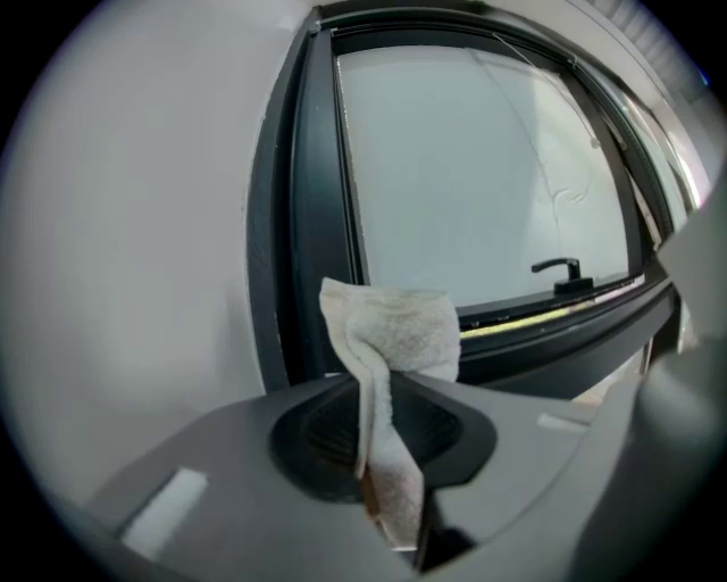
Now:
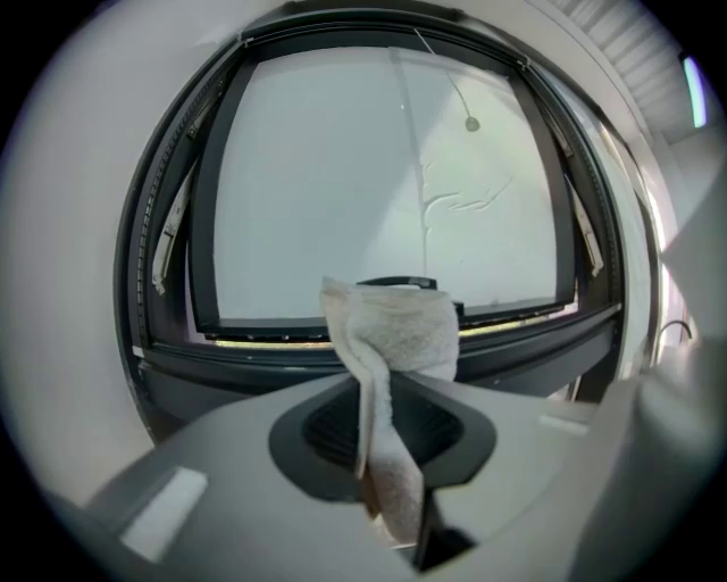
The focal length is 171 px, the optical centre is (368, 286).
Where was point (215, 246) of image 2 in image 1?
[371, 236]
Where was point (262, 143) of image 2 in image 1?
[402, 131]
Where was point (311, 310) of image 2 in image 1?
[493, 294]
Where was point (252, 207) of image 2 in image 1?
[416, 194]
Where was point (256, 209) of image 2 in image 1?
[421, 197]
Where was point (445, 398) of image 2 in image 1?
on the gripper
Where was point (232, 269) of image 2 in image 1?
[401, 261]
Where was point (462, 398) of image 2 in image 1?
on the gripper
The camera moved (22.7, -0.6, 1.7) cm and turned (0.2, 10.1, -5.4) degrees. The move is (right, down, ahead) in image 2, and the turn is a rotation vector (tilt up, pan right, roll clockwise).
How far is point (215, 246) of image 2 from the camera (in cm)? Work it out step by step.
Same point in image 1: (371, 236)
Lens distortion: too large to triangulate
Depth by eye: about 22.9 cm
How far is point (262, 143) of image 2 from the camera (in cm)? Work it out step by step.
Same point in image 1: (402, 131)
Lens distortion: too large to triangulate
Depth by eye: about 22.1 cm
